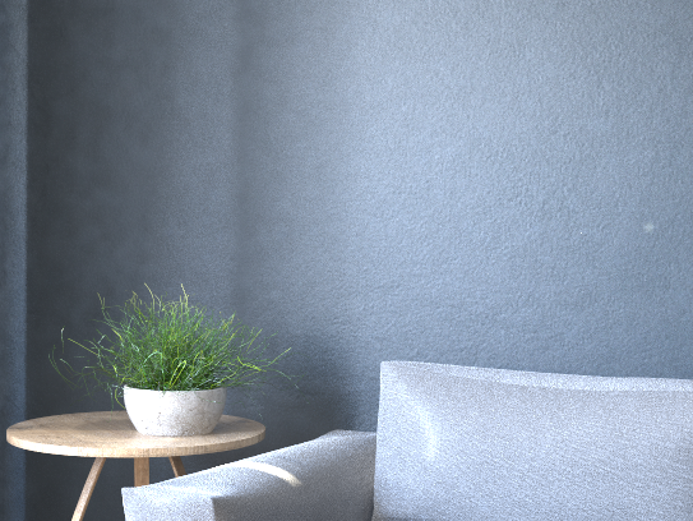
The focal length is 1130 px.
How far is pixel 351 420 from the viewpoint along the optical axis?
2.95 metres

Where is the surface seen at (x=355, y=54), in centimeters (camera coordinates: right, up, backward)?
(3, 53, -295)

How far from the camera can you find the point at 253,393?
3.07 m

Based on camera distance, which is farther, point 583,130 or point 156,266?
point 156,266

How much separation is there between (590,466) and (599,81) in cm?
95

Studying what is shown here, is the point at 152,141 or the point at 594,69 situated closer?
the point at 594,69

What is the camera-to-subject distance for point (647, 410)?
2.31m

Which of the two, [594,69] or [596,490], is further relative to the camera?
[594,69]

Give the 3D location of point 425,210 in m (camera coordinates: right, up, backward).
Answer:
(0.20, 0.13, -2.87)

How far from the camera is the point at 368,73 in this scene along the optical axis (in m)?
2.94

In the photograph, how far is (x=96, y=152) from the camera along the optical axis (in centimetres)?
326

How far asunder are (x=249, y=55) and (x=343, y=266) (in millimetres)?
617

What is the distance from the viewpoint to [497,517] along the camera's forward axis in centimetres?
237

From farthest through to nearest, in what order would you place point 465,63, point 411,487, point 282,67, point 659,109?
point 282,67, point 465,63, point 659,109, point 411,487

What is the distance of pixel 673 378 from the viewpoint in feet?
8.58

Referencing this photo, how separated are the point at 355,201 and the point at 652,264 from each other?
783 millimetres

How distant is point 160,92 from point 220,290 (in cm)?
56

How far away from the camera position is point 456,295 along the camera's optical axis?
2.84 m

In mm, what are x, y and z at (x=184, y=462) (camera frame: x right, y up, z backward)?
(-444, -558, -3149)

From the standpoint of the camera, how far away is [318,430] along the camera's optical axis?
2986 millimetres

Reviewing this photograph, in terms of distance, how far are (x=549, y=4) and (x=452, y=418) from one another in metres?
1.04

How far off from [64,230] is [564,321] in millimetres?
1461

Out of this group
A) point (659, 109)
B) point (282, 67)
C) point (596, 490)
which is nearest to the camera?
point (596, 490)
